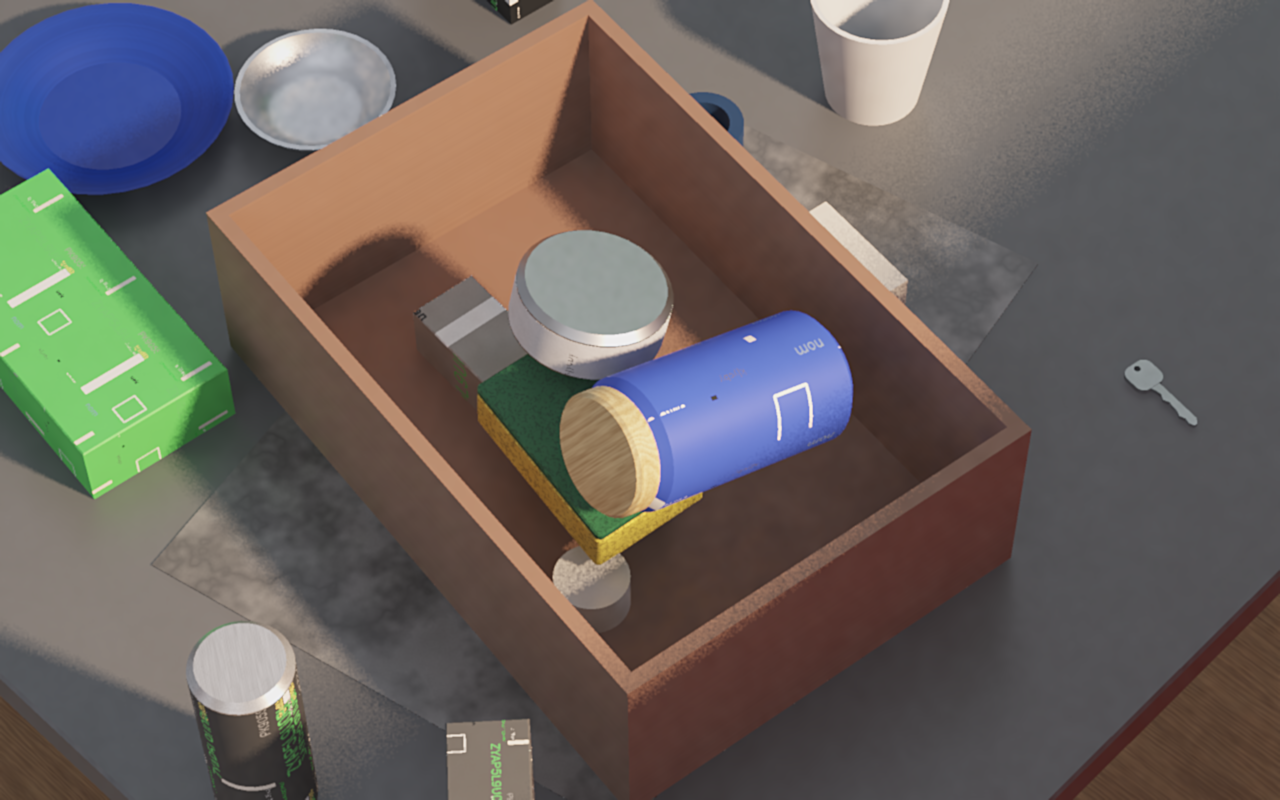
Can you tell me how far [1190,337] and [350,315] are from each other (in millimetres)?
482

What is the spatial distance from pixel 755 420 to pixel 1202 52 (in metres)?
0.49

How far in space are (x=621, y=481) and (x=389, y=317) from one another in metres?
0.28

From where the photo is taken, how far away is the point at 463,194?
1838 millimetres

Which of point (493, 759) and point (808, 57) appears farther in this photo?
point (808, 57)

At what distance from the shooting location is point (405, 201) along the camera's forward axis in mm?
1806

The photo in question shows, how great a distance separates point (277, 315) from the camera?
1.70 meters

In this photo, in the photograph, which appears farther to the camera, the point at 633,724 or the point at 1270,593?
the point at 1270,593

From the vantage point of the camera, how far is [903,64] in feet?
6.08

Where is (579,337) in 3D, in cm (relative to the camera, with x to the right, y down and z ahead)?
(-3.2, -3.3, 164.9)

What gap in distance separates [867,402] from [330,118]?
0.39 m

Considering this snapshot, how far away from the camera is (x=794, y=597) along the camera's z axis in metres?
1.58

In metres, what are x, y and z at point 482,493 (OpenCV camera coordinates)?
(-0.087, 0.052, 1.744)

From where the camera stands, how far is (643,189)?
1857mm

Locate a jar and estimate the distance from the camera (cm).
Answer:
(706, 414), 159.5 cm

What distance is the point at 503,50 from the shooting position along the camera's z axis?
1.78 meters

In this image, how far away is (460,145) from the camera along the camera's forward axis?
1.80 m

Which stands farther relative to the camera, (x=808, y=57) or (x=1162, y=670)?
(x=808, y=57)
